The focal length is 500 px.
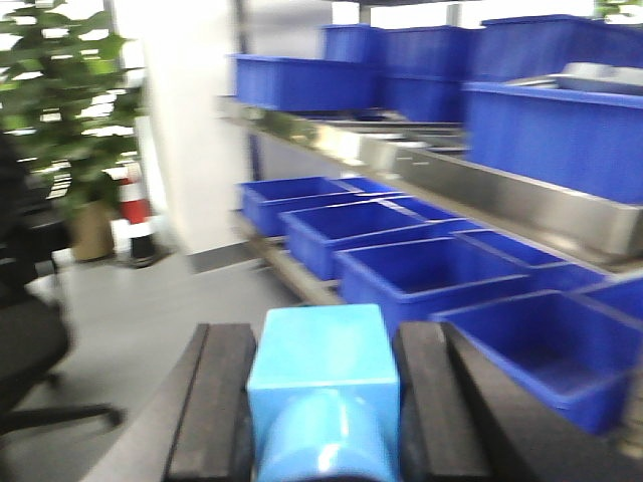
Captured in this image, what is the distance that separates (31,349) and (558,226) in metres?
1.266

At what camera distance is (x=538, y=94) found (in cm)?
83.1

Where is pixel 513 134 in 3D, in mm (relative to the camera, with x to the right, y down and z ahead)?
(350, -165, 911)

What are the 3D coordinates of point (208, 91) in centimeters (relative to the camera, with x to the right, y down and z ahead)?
(-51.2, -60.4, 226.5)

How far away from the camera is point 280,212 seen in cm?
204.1

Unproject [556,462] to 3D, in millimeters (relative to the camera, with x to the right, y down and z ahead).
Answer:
(32, 32, 68)

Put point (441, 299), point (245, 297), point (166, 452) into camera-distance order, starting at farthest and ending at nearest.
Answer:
1. point (245, 297)
2. point (441, 299)
3. point (166, 452)

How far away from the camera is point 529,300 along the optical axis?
4.408ft

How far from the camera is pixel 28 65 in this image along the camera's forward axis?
7.842 feet

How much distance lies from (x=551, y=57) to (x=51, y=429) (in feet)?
6.199

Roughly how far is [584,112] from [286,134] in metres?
1.014

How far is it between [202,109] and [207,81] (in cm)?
12.7

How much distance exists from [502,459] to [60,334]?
148.2 cm

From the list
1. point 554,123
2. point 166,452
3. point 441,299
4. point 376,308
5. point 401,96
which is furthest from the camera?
point 401,96

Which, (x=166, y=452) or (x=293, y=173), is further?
(x=293, y=173)

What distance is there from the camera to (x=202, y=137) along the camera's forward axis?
2318mm

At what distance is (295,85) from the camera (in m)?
1.702

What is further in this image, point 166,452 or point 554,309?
point 554,309

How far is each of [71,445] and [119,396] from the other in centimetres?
21.9

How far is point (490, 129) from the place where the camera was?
954 mm

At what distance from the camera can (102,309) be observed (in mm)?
2288

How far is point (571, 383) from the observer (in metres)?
1.270
